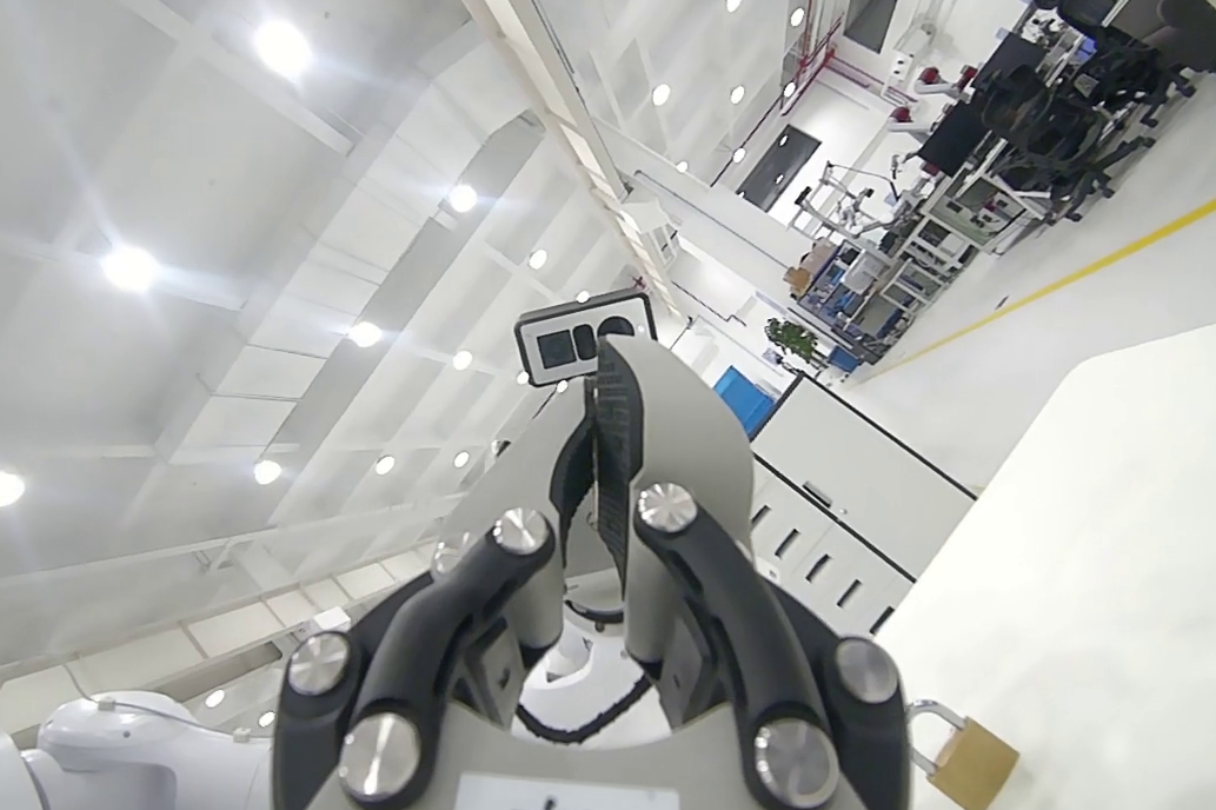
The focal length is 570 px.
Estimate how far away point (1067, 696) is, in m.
0.303
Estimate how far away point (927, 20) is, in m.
5.206
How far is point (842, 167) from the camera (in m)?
5.378
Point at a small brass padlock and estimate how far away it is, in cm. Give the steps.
Pixel: (971, 750)
Edge pixels: (930, 782), (974, 721)
Span in pixels = √((974 - 930)² + (782 - 721)²) = 75 px
Actual span ≈ 4.4 cm
Distance = focal length × actual span / span in pixels = 570 × 4.4 / 75 = 33.4 cm
